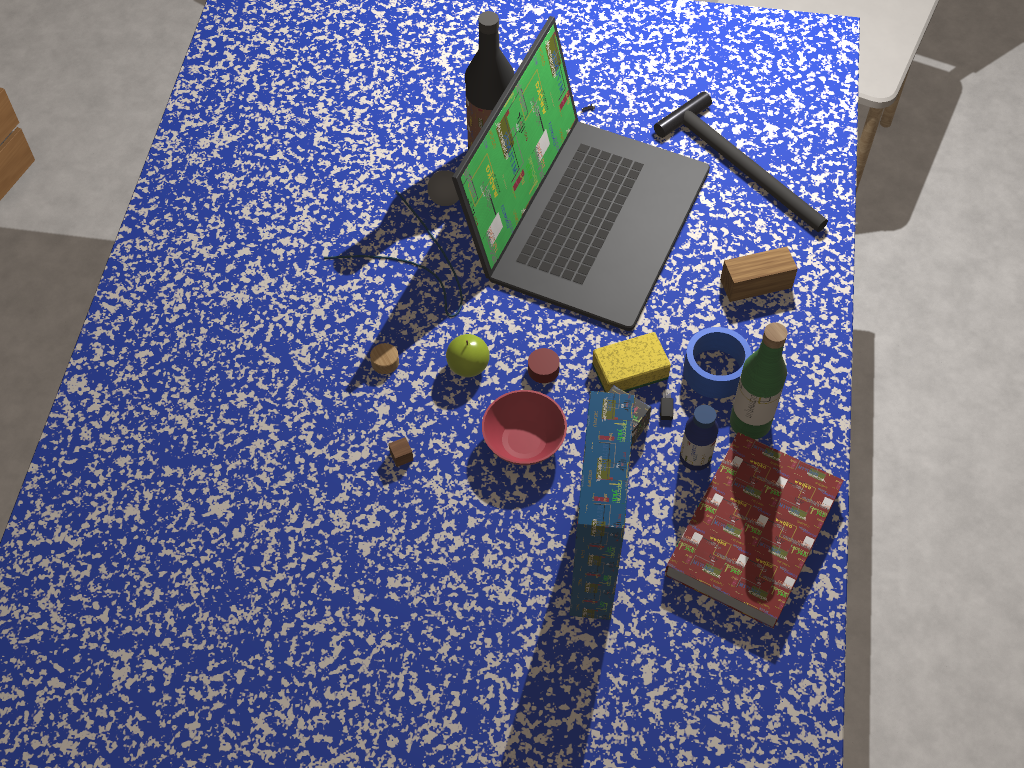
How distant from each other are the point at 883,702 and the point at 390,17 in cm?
157.8

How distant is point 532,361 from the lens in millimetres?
2026

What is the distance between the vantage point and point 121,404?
201.6 centimetres

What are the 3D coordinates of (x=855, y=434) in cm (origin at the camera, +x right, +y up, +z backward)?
(73.8, -10.8, -296.1)

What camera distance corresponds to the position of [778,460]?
1.925 metres

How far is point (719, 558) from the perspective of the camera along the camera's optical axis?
6.057 ft

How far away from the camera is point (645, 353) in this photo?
79.35 inches

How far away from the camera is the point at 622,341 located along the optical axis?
2027 mm

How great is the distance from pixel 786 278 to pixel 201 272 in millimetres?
901

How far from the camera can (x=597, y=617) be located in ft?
6.013

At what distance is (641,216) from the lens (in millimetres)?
2184

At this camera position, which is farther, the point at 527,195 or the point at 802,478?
the point at 527,195

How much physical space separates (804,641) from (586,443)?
430mm

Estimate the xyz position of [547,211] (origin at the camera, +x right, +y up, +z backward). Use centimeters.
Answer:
(5.6, 27.4, -218.9)

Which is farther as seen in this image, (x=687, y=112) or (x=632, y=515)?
(x=687, y=112)

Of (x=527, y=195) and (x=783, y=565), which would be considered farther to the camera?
(x=527, y=195)

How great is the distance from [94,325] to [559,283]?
0.709 m
